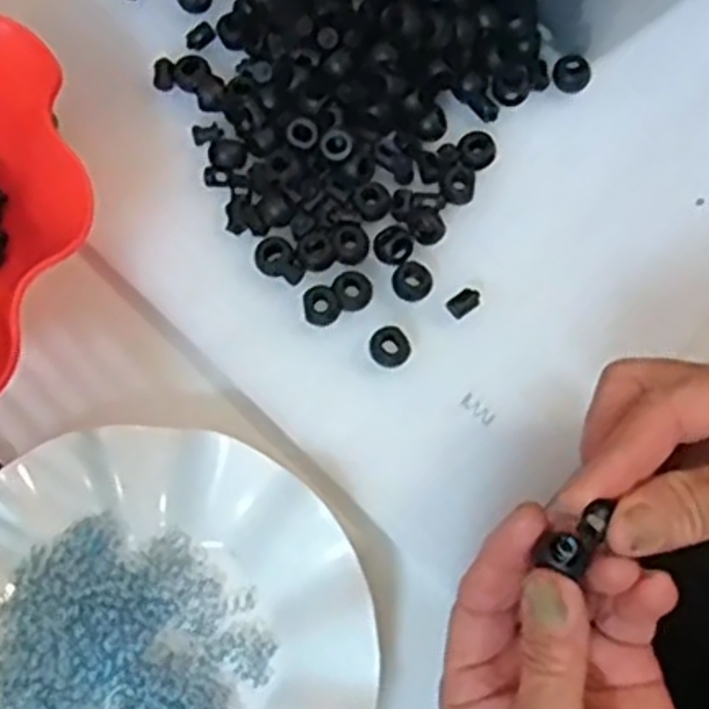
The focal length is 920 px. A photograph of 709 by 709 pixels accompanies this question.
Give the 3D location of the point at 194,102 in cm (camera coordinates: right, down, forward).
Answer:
(-7.6, -12.1, 44.0)

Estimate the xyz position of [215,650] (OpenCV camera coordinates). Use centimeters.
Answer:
(-5.5, 11.9, 37.2)

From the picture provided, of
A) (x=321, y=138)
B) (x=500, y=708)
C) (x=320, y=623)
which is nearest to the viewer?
(x=500, y=708)

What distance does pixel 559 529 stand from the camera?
304 millimetres

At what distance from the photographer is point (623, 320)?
0.41 m

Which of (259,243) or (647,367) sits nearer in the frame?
(647,367)

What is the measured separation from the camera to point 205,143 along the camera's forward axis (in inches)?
17.04

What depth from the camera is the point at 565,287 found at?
40.8 centimetres

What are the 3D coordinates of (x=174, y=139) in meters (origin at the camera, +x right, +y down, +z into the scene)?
(-0.085, -0.102, 0.436)

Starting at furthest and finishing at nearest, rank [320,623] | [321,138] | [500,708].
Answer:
1. [321,138]
2. [320,623]
3. [500,708]

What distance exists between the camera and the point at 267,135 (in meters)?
0.42

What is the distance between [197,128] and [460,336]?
0.16 m

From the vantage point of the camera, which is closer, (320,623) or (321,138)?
(320,623)

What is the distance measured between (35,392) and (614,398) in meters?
0.25

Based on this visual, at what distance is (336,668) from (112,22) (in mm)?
326

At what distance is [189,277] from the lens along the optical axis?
1.367 feet

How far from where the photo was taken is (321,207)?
16.41 inches

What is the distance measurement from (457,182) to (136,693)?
0.26 meters

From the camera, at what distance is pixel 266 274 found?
1.347ft

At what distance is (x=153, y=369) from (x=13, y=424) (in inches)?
2.54

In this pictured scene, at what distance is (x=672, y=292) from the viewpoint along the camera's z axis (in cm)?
41.0

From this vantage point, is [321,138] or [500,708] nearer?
[500,708]

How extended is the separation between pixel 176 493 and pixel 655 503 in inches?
7.69
